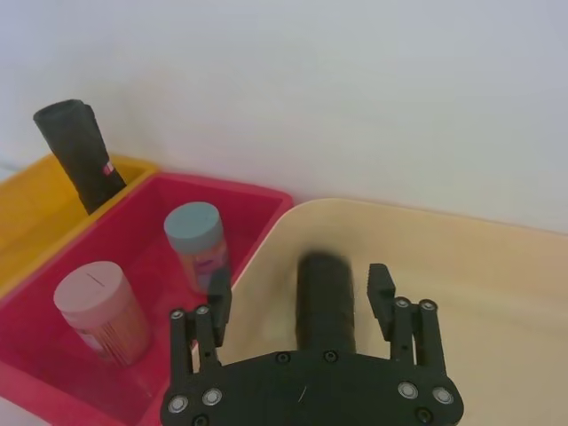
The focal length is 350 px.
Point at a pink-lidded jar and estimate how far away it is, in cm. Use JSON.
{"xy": [95, 301], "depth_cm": 24.8}
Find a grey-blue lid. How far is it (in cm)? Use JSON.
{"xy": [192, 226], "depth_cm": 30.3}
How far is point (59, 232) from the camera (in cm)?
44.4
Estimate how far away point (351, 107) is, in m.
0.28
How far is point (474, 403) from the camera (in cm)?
24.3
